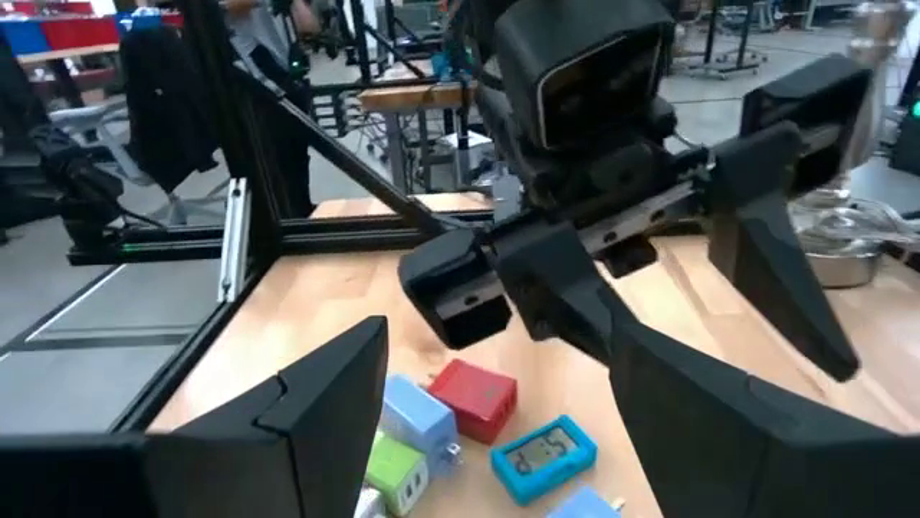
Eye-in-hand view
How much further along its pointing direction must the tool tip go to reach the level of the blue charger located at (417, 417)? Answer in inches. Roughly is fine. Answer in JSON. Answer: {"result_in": 6}
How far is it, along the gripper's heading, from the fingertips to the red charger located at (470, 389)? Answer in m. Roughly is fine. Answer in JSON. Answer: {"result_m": 0.19}
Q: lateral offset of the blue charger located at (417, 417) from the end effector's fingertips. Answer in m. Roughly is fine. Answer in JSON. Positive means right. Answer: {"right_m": -0.04}
